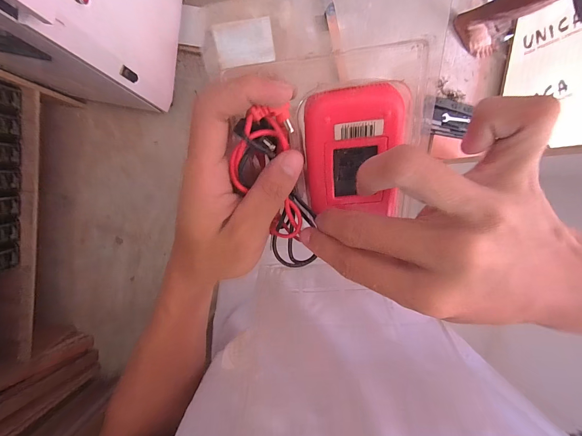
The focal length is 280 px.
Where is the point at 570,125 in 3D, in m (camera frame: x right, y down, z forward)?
(1.477, -0.488, 1.502)

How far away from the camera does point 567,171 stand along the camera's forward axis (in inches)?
26.00

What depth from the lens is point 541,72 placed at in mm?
1421

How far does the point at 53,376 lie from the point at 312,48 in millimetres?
1808

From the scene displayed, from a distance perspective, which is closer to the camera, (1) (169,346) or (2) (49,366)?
(1) (169,346)

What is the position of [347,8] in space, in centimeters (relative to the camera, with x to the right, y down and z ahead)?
(25.9, -96.5, 131.0)

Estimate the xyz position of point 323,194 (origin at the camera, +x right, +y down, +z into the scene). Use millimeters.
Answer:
(24, -17, 209)

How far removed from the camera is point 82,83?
112.5 centimetres

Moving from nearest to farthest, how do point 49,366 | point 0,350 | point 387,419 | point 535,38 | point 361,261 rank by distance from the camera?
point 361,261
point 387,419
point 0,350
point 49,366
point 535,38

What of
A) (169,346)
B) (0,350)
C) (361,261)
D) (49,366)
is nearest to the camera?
(361,261)

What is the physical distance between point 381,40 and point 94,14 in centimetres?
120.7

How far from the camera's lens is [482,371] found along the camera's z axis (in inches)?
10.15

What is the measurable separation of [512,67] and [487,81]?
121 mm

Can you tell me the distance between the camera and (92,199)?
1359 mm

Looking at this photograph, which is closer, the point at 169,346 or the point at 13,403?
the point at 169,346

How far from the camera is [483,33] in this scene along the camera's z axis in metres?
1.355

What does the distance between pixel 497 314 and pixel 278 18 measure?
127.8 cm

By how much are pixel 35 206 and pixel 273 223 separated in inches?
48.22

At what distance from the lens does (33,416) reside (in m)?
1.146

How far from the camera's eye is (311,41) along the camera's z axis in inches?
48.41

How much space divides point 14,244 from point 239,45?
1297 mm

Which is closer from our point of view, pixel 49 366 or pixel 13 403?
pixel 13 403

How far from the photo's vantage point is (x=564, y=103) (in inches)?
58.63
